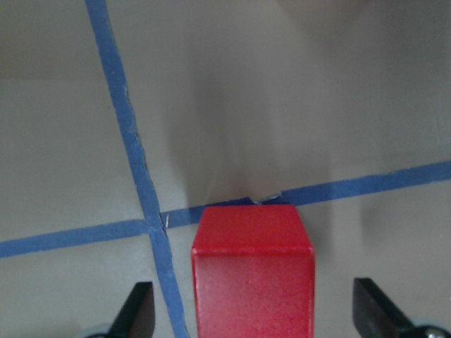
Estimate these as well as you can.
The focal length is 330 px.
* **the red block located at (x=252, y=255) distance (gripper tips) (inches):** 1.5
